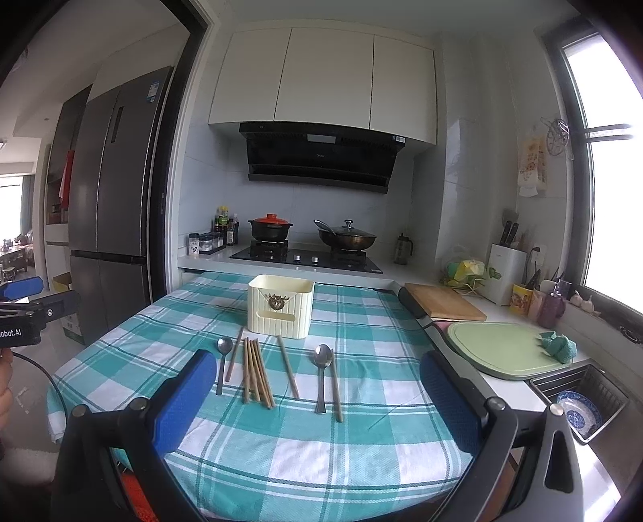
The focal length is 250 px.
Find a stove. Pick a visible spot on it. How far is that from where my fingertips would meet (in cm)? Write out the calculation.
Where the fingertips would meet: at (319, 345), depth: about 12.9 cm
Stove: at (262, 251), depth: about 131.8 cm
Ahead = object depth - fingertip depth = 131.8 - 12.9 = 118.9 cm
Right of the fingertips: about -29.9 cm
Down from the fingertips: about -17.9 cm
Straight-line distance = sqrt(ahead^2 + right^2 + down^2) = sqrt(118.9^2 + (-29.9)^2 + (-17.9)^2) = 123.9 cm
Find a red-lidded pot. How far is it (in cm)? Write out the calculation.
Position in the image: (266, 229)
Edge pixels: (251, 227), (289, 227)
Size in the image = 289 - 251 = 38 px
True size: about 21.0 cm
Depth = focal length * true size / size in the image = 250 * 21.0 / 38 = 138.2 cm
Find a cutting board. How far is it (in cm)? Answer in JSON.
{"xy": [441, 301], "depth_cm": 76.3}
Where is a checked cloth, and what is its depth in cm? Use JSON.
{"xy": [251, 461], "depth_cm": 25.7}
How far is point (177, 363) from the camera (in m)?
0.435
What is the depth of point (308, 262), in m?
1.219
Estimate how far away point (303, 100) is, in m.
1.056
